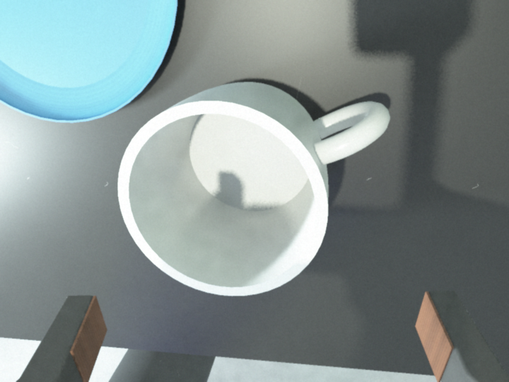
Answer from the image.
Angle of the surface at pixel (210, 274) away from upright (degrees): 0
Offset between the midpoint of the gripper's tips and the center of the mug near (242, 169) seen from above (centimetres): 2.8
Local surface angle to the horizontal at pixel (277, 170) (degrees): 0
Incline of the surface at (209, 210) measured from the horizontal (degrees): 83
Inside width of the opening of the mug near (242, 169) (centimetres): 8.2
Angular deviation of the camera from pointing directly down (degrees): 26
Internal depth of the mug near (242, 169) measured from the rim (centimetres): 7.0
